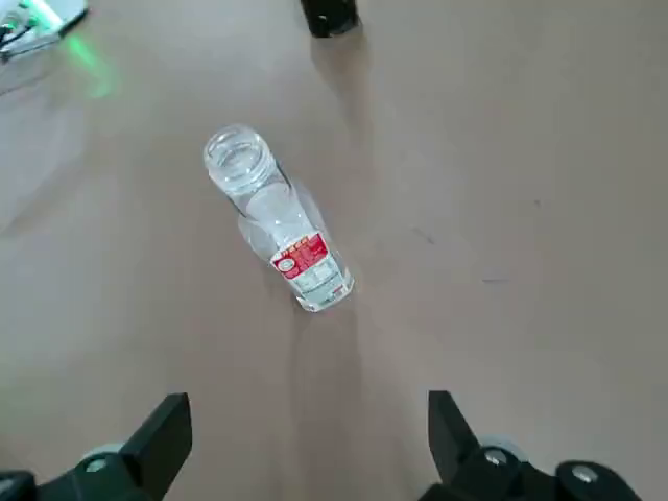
quick check: the label left or right of the tool tip

Left.

If the end effector travels 300 mm straight along where it's pointed, does it stop short of the label?

Nope.

Quick one: in the hand's frame, is the label up or down from the tool line, and how far?

27 mm up.

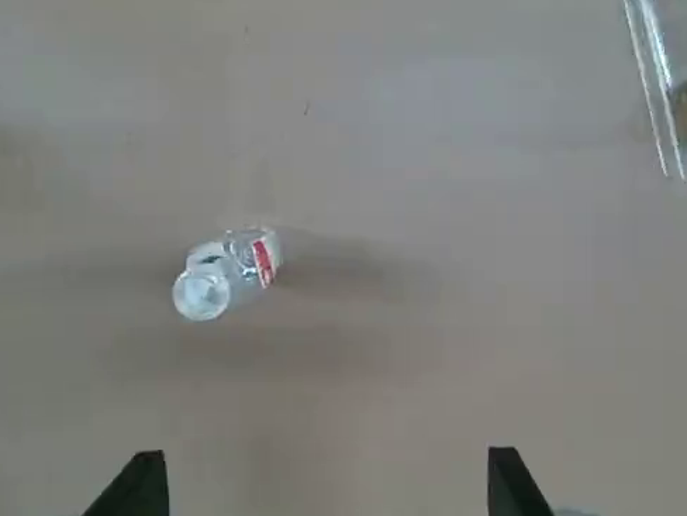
quick check: the label left or right of the tool tip

Left.

If the end effector travels 600 mm straight along where it's pointed, does it stop short of the drink @ [230, 271]?

Nope.

Quick one: in the hand's frame, is the drink @ [230, 271] up or down from the tool line, and how far?

13 mm up.

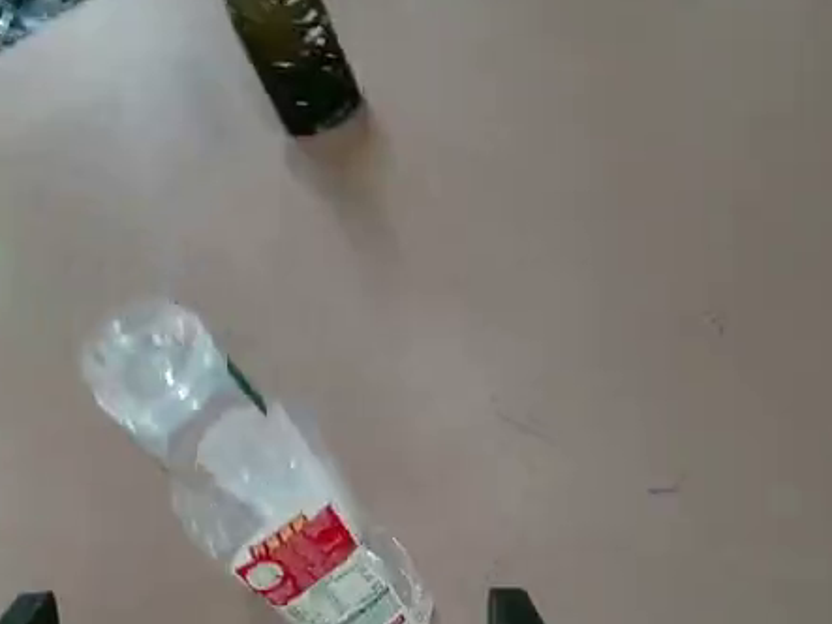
quick check: the drink @ [261, 499] left or right of the tool tip

Left.

If the end effector travels 60 mm straight along where it's pointed, does it stop short of the drink @ [261, 499]?

Yep.

